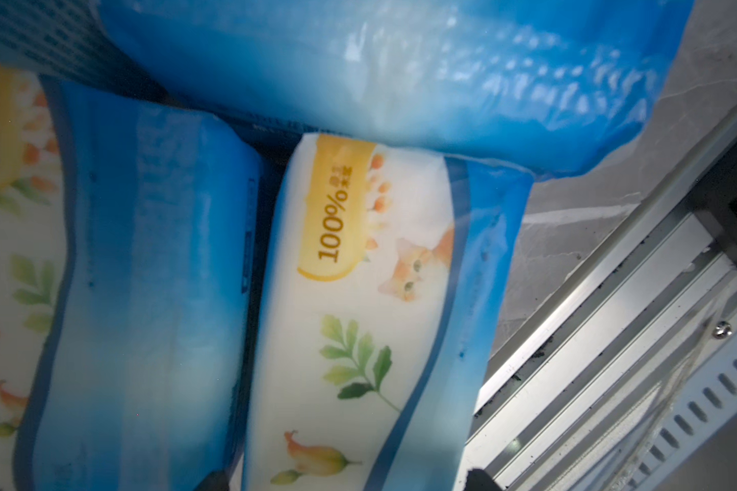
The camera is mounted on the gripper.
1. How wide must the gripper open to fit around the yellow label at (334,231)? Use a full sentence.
To grasp the yellow label at (334,231), the gripper must open about 1.5 cm.
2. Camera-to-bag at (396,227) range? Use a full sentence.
The distance from the camera to the bag at (396,227) is 8.6 cm.
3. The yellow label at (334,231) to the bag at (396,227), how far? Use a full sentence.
The estimated distance from the bag at (396,227) to the yellow label at (334,231) is 1.5 cm.
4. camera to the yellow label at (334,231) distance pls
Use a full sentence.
The distance from the camera to the yellow label at (334,231) comes out to 8.6 cm.
